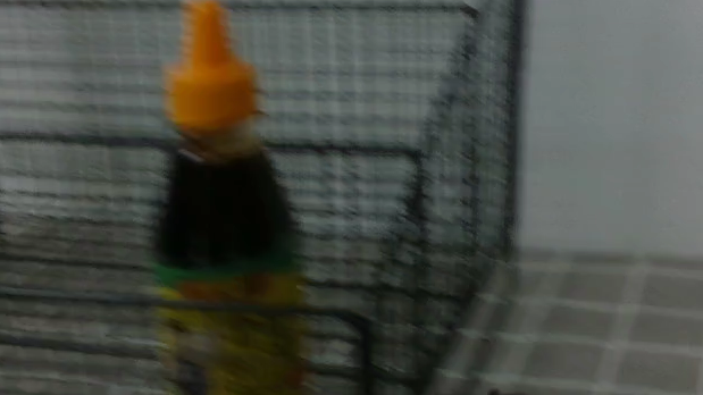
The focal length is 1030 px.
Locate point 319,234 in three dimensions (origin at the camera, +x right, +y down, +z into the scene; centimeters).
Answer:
(-2.0, 2.4, 67.0)

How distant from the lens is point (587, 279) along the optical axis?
1.957 feet

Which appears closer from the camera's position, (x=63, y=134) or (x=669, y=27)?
(x=669, y=27)

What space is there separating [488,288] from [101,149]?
27.5cm

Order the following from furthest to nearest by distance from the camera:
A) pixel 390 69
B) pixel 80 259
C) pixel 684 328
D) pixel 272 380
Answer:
1. pixel 80 259
2. pixel 390 69
3. pixel 684 328
4. pixel 272 380

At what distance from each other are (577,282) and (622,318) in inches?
1.85

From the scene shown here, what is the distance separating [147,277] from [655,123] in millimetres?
323

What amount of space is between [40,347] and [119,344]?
1.67 inches

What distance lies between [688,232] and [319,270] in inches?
8.86

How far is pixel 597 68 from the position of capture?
0.567 meters

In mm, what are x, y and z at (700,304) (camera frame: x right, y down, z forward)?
(193, 60, 558)

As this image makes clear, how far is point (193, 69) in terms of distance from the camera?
0.384 meters

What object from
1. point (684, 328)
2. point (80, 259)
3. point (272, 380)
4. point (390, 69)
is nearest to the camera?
point (272, 380)

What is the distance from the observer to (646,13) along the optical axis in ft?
1.773

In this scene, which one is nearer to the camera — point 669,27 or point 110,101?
point 669,27

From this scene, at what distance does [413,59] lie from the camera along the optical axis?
60.0 cm

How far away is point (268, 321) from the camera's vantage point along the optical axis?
1.394 ft

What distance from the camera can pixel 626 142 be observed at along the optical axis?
586mm

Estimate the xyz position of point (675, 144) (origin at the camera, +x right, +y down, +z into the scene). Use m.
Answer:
(0.185, -0.030, 0.576)

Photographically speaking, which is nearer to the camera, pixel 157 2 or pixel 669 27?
pixel 669 27

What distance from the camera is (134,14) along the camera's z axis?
0.645m

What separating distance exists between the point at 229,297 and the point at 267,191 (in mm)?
44

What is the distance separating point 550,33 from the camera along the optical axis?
22.20 inches
